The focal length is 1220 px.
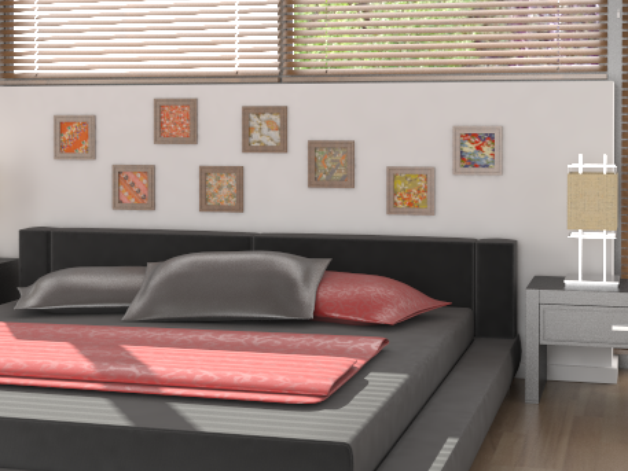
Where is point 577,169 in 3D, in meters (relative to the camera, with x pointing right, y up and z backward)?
(1.05, 0.26, -4.88)

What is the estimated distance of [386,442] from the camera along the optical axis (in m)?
3.19

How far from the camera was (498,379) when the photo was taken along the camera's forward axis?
4188 millimetres

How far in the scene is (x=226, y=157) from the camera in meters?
5.25

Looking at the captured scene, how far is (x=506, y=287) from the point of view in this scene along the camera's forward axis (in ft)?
15.8

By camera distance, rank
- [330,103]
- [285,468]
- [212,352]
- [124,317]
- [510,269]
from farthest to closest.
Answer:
[330,103]
[510,269]
[124,317]
[212,352]
[285,468]

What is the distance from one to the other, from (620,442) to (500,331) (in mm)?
894

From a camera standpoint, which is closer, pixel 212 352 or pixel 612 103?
pixel 212 352

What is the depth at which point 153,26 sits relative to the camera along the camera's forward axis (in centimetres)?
559

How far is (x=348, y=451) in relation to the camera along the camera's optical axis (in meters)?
2.82

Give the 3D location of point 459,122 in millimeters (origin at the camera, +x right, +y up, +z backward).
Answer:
(596, 462, -4982)

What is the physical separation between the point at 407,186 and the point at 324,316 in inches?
34.8

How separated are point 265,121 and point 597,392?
1.74m

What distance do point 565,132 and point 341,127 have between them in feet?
3.02

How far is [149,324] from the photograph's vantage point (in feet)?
14.5

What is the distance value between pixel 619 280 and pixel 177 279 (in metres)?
1.65

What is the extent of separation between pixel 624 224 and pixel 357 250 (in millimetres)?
1142

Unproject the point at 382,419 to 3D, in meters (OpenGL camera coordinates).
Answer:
(0.17, -0.47, -3.14)

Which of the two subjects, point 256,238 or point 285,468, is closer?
point 285,468

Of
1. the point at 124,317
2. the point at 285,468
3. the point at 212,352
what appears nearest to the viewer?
the point at 285,468

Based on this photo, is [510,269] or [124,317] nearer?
[124,317]

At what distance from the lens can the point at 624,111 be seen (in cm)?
507

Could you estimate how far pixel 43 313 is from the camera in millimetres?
4655
